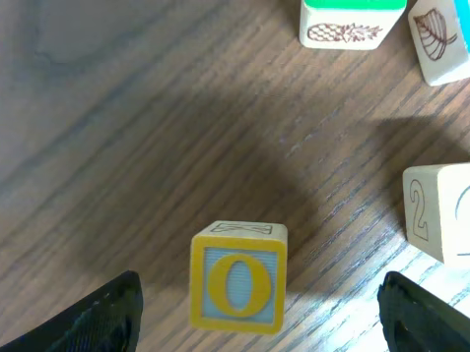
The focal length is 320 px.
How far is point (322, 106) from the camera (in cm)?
12.4
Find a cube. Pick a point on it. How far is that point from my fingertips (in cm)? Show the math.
Where the fingertips would meet: at (254, 290), depth ≈ 9.5 cm
Cube: at (238, 249), depth ≈ 9.5 cm
Forward = object depth - fingertip depth = 9.5 - 9.5 = 0.0 cm
Right of the fingertips ≈ -0.5 cm
Down from the fingertips ≈ -1.2 cm
Distance = √(forward² + right² + down²) = √(0.0² + (-0.5)² + (-1.2)²) = 1.3 cm
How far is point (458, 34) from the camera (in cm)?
9.2
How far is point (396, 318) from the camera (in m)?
0.088
